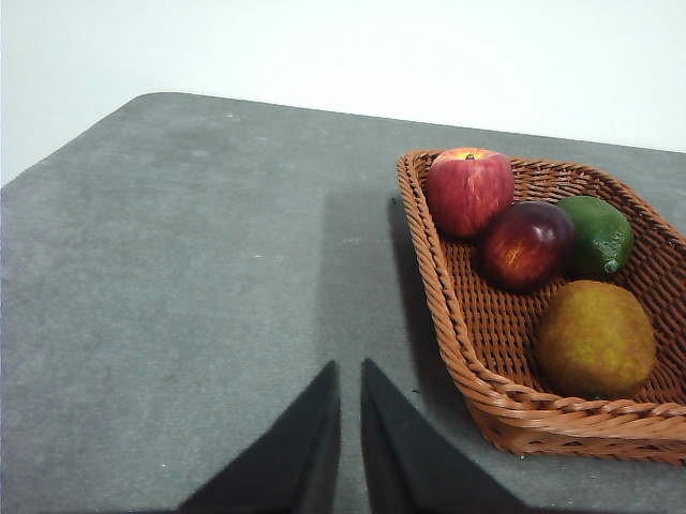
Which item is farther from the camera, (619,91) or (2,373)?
(619,91)

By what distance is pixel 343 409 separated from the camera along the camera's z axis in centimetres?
25.4

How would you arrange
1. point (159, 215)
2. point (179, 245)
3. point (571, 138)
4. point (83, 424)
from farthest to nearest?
point (571, 138) > point (159, 215) > point (179, 245) > point (83, 424)

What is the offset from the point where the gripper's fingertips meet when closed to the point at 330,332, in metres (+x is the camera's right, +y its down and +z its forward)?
(-0.014, 0.017, 0.180)

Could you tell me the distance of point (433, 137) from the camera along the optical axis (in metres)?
0.653

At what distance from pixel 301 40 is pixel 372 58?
0.316 feet

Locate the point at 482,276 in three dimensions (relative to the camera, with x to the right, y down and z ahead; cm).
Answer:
(9.7, 1.4, 36.0)

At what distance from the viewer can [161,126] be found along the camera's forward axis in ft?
1.860

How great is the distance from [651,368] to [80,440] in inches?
10.94

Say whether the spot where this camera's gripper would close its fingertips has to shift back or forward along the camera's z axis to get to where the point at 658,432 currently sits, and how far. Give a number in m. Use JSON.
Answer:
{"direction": "forward", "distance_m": 0.073}

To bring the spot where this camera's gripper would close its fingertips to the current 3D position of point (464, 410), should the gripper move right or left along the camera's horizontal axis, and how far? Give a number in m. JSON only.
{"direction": "right", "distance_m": 0.060}

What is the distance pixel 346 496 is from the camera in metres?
0.215

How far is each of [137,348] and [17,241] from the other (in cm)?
14.9

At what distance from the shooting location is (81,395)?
0.242m

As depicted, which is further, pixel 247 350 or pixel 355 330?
pixel 355 330

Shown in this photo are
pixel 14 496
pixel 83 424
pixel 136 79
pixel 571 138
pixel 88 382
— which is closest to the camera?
pixel 14 496

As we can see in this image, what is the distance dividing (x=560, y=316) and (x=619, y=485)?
0.086 meters

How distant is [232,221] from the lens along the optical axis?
0.403 meters

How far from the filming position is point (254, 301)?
0.320 metres

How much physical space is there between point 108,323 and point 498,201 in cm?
27.7

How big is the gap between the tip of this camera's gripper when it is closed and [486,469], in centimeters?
14.8

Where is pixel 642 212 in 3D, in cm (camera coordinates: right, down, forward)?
(22.1, -3.4, 37.2)

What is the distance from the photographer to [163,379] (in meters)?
0.257

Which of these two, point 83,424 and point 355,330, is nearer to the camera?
point 83,424

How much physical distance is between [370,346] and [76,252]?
0.216 m

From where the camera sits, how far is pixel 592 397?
24.8cm

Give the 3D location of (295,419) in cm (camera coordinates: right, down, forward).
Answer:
(-1.1, 3.0, 9.2)
